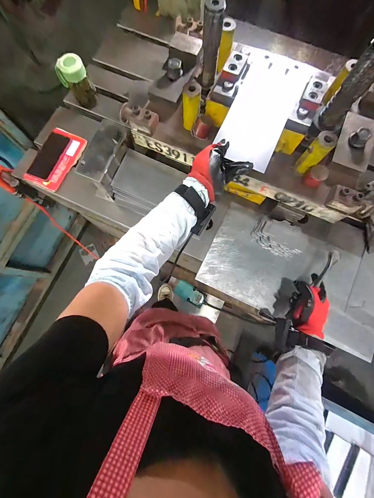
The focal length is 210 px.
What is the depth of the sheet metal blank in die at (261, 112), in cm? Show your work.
Opposite edges: (281, 66), (235, 161)
Actual size ≈ 22.8 cm
Apparent size = √((281 − 235)² + (161 − 66)²) = 106 px
Distance from the camera = focal length × actual size ÷ apparent size = 210 × 22.8 ÷ 106 = 45.2 cm
